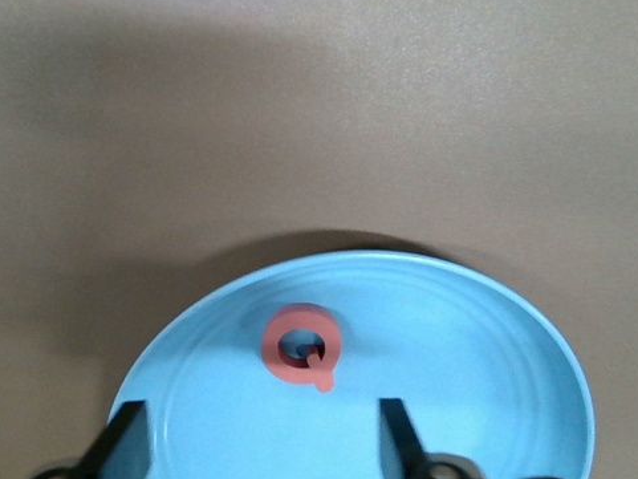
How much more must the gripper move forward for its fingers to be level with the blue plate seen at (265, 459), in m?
0.052 m
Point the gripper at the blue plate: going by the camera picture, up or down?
Down
